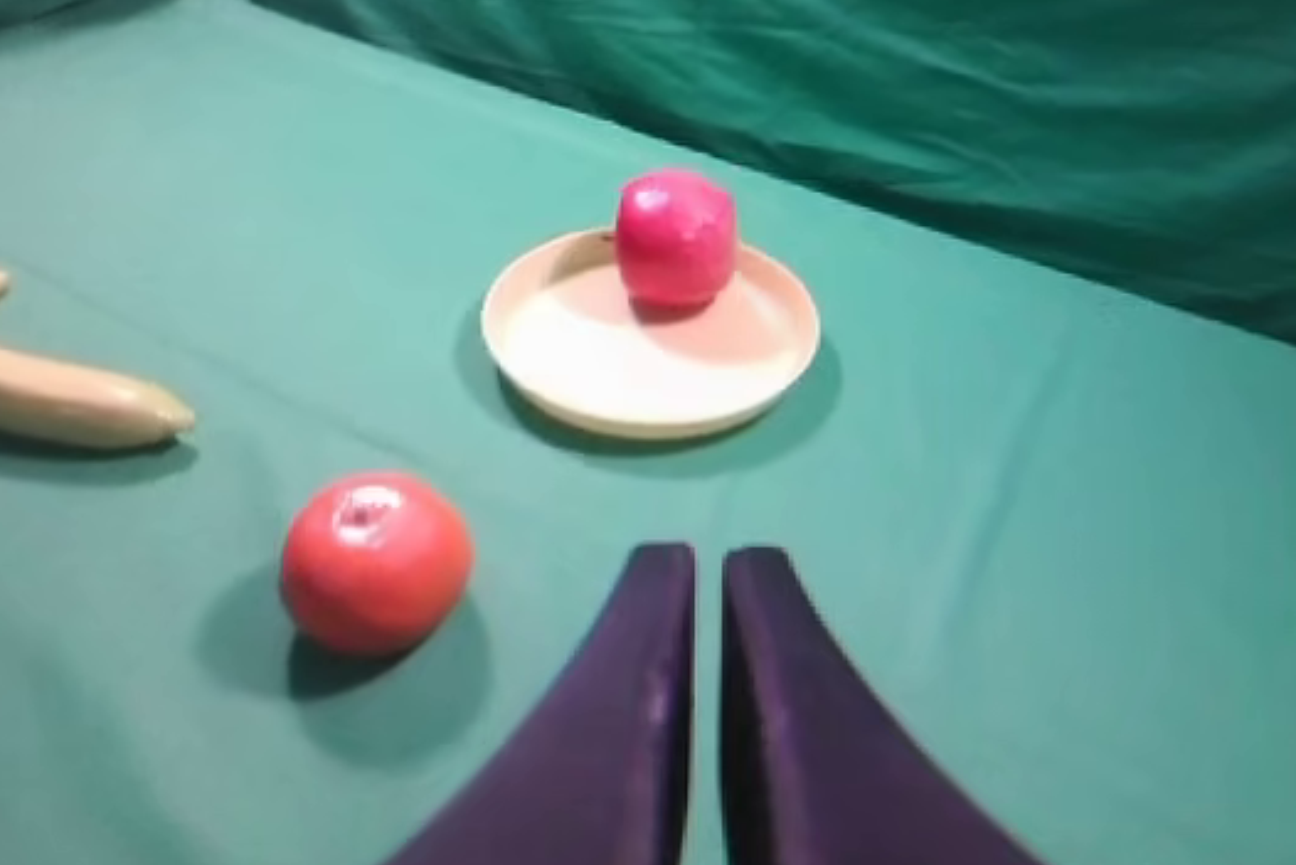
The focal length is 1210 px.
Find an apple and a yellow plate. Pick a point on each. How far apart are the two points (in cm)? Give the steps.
Apple: at (375, 558), depth ≈ 47.0 cm
Yellow plate: at (612, 370), depth ≈ 65.0 cm
Offset across the image ≈ 9.9 cm
Depth offset = 65.0 - 47.0 = 18.0 cm
Distance = sqrt(offset across the image^2 + depth offset^2) = sqrt(9.9^2 + 18.0^2) = 20.5 cm
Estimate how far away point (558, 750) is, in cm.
8.1
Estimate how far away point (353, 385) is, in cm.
63.5
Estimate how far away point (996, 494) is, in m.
0.597
